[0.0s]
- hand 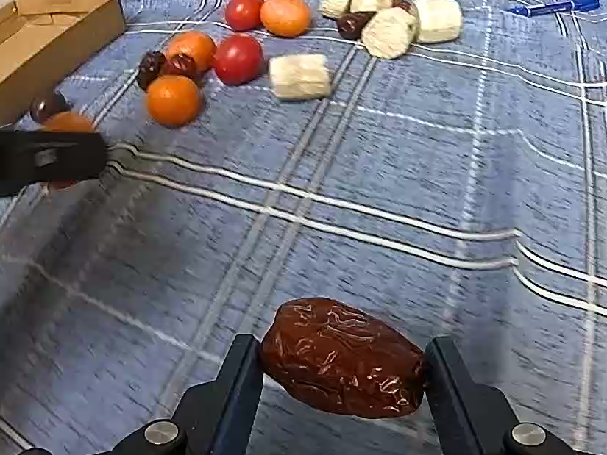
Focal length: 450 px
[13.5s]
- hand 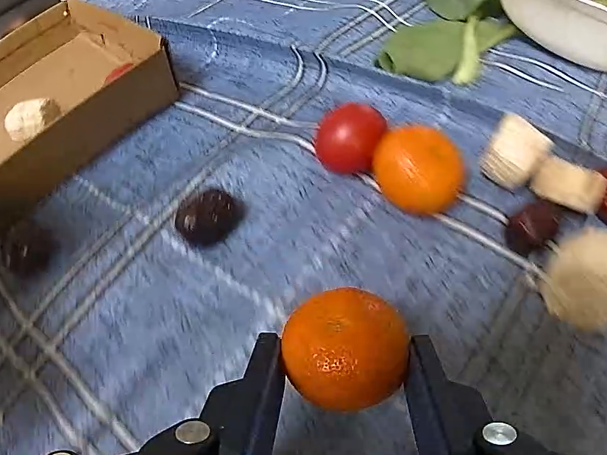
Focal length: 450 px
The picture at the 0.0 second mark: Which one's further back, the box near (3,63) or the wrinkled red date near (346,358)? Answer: The box.
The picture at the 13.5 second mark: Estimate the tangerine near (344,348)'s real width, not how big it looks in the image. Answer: 3.1 cm.
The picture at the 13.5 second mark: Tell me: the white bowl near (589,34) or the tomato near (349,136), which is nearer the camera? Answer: The tomato.
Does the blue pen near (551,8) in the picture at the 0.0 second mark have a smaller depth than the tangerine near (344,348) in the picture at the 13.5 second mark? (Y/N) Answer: N.
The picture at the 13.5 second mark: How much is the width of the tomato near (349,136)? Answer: 2.6 cm.
